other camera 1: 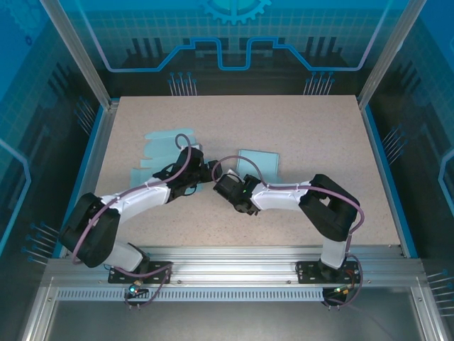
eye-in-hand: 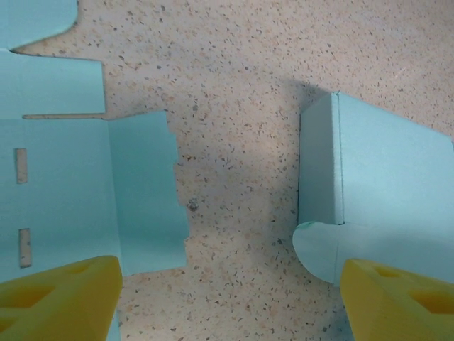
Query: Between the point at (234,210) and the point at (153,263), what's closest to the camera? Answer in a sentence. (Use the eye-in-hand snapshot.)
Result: Measured from the camera, the closer of the point at (234,210) and the point at (153,263) is the point at (153,263).
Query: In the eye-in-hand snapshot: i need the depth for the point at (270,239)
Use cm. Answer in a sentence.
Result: Relative to the camera, the point at (270,239) sits at a depth of 20.5 centimeters.
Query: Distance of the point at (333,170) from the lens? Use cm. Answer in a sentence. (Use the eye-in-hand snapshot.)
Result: The distance from the camera to the point at (333,170) is 19.2 centimeters.
